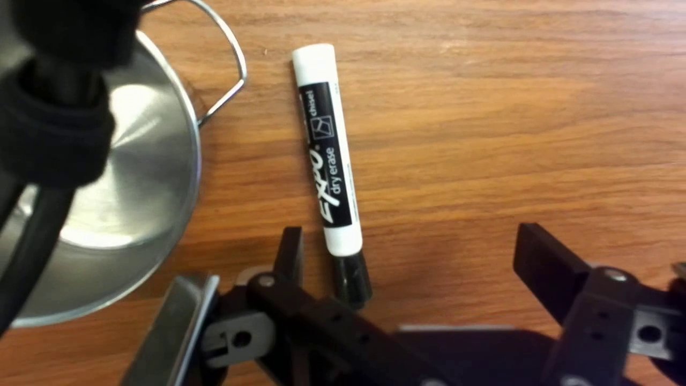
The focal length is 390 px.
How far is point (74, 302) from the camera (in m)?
0.117
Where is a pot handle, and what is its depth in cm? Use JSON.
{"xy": [220, 102], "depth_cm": 17.1}
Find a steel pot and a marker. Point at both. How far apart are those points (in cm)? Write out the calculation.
Steel pot: pixel (132, 209), depth ~ 17.2 cm
Marker: pixel (313, 57), depth ~ 15.9 cm
Offset in the image plane ~ 10.2 cm
Depth offset = 17.2 - 15.9 = 1.3 cm
Total distance = sqrt(offset in the image plane**2 + depth offset**2) = sqrt(10.2**2 + 1.3**2) = 10.3 cm
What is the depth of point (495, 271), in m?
0.207
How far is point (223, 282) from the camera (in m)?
0.185
